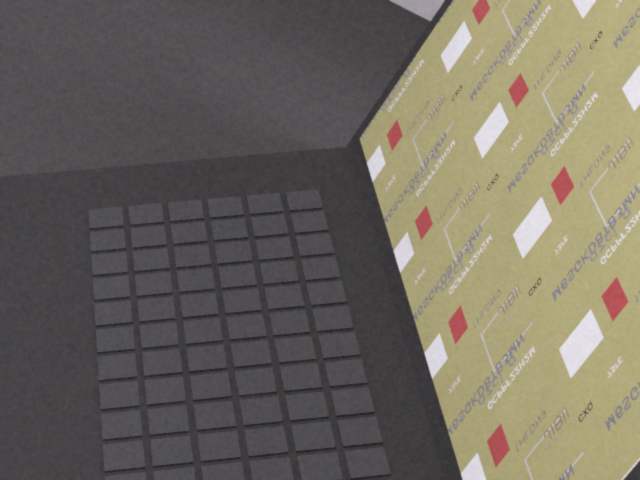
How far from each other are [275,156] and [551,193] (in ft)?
0.72

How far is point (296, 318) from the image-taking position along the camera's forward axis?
0.78m

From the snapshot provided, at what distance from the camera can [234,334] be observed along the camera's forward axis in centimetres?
77.5

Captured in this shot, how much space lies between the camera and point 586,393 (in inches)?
24.96

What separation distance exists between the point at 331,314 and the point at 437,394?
0.256 ft

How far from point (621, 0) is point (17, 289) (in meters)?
0.30

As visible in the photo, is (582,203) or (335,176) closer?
(582,203)

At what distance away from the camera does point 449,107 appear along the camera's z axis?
81.5cm

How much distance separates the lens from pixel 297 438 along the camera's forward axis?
71.8 cm

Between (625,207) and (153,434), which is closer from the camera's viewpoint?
(625,207)

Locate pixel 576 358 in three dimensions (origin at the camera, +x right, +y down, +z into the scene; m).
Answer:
(0.093, 0.043, 0.648)

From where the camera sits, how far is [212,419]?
28.69 inches

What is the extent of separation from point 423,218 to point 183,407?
14.3cm

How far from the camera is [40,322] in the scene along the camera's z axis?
0.79 metres

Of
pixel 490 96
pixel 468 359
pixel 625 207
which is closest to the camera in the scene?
pixel 625 207

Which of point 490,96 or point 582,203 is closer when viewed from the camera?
point 582,203

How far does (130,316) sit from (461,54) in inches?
7.65

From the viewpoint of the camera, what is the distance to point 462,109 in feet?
2.63

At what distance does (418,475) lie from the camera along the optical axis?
701 millimetres

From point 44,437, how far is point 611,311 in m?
0.24

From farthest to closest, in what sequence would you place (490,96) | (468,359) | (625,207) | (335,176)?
(335,176)
(490,96)
(468,359)
(625,207)

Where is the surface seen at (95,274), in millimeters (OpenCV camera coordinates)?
(-102, 16, 813)

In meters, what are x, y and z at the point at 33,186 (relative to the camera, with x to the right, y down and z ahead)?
(-0.140, -0.026, 0.875)
